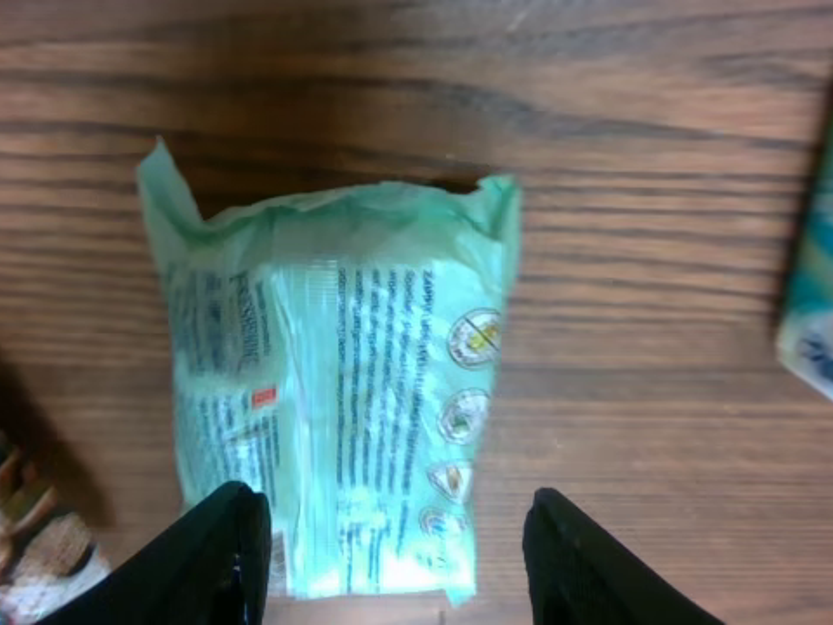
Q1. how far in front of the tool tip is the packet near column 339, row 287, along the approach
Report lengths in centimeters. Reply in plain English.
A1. Looking down the gripper's axis, the fingertips are behind the packet near column 339, row 287 by 2.1 cm.

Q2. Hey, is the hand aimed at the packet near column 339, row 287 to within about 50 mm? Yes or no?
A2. yes

